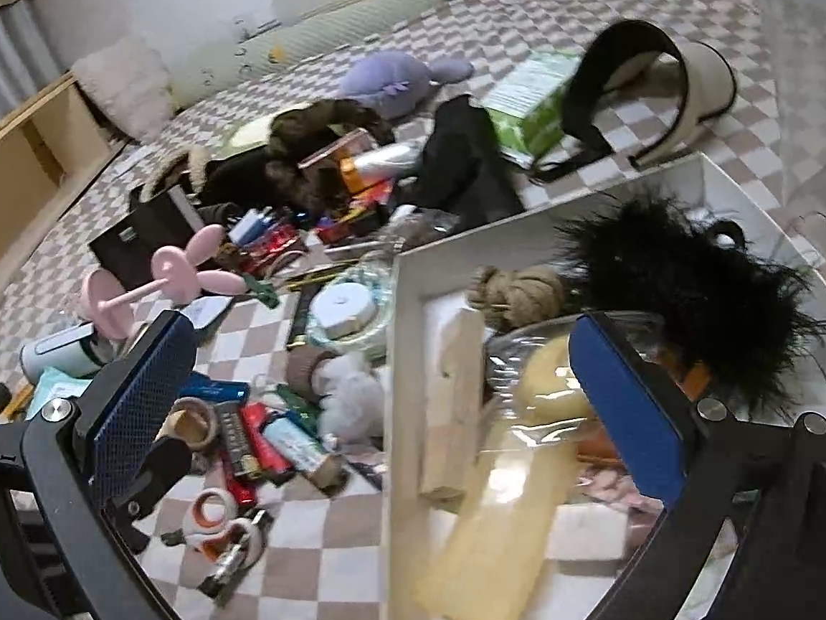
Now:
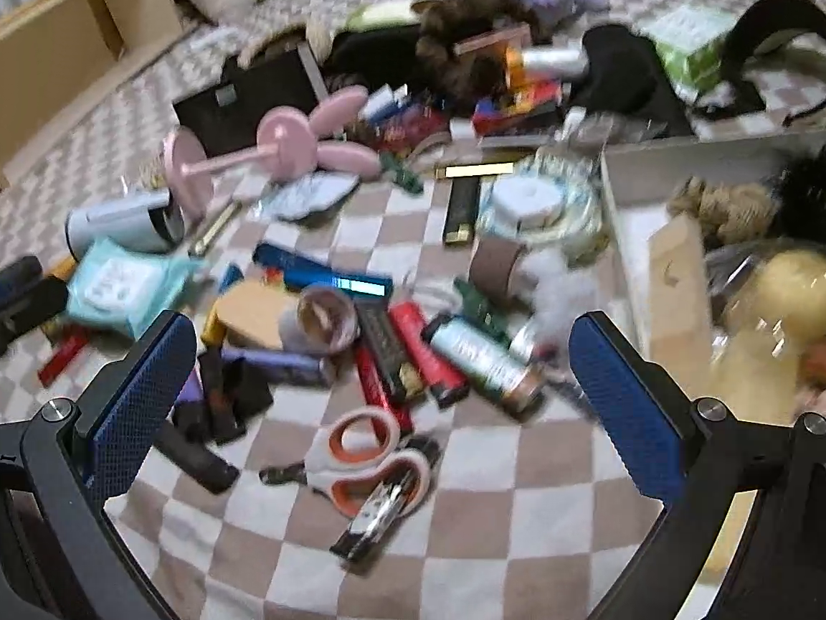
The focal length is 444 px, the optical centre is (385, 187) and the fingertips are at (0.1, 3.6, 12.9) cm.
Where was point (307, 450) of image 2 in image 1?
[182, 519]
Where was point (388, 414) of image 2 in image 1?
[225, 492]
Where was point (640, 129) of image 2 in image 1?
[445, 222]
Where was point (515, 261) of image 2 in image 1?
[314, 370]
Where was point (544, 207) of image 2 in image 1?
[349, 315]
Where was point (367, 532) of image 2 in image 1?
[216, 575]
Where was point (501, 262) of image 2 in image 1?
[304, 372]
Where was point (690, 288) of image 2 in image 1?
[455, 382]
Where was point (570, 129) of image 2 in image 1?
[386, 232]
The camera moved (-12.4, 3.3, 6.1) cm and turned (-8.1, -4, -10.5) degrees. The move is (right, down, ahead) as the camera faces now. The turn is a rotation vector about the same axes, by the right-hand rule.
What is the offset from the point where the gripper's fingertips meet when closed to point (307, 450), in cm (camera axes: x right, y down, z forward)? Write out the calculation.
Match in image 1: (182, 519)
Lens distortion: too large to triangulate
Depth ~ 22.1 cm
Right of the camera ~ -4.5 cm
Down from the camera ~ 15.1 cm
Offset = (right, down, depth) - fingertips = (-4.5, 15.1, 22.1) - (0.1, 3.6, 12.9) = (-4.6, 11.5, 9.2) cm
Is that point where the fingertips would close? no
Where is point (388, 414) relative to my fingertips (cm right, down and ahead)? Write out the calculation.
Match in image 1: (225, 492)
Lens distortion: too large to triangulate
Depth ~ 21.7 cm
Right of the camera ~ 0.2 cm
Down from the camera ~ 12.2 cm
Offset = (right, down, depth) - fingertips = (0.2, 12.2, 21.7) - (0.1, 3.6, 12.9) = (0.1, 8.6, 8.8) cm
Is that point where the fingertips would close? no
